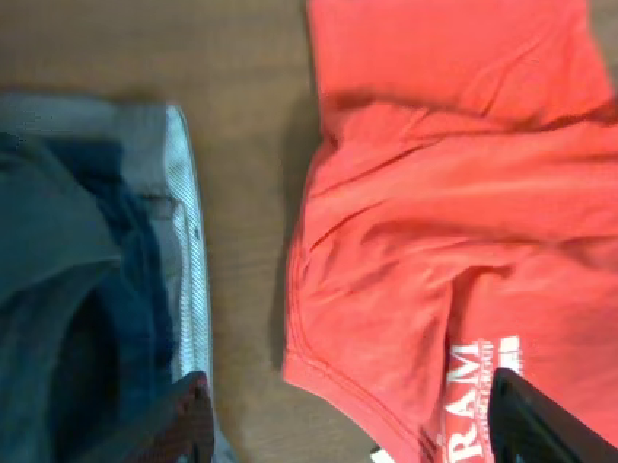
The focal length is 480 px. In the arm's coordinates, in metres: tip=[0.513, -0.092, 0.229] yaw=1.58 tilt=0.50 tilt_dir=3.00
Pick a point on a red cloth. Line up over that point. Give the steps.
Red cloth: pixel (561, 240)
Where the gripper would land: (323, 290)
Gap right in the picture ≈ 0.173 m
Gap up in the picture ≈ 0.036 m
Picture right, in the arm's axes = (cos(yaw), sin(yaw)) = (cos(1.58), sin(1.58)) = (-0.009, 1.000)
Picture up, in the arm's axes = (-sin(yaw), cos(yaw)) = (-1.000, -0.009)
Move = gap right × picture right + gap up × picture up = 0.173 × (-0.009, 1.000) + 0.036 × (-1.000, -0.009) = (-0.038, 0.173) m
Target = tip + move = (0.513, -0.092) + (-0.038, 0.173) = (0.475, 0.081) m
Length of the move = √((-0.038)² + 0.173²) = 0.177 m
Lined up before the move (within 0.02 m)? 0.177 ≥ 0.02, so no
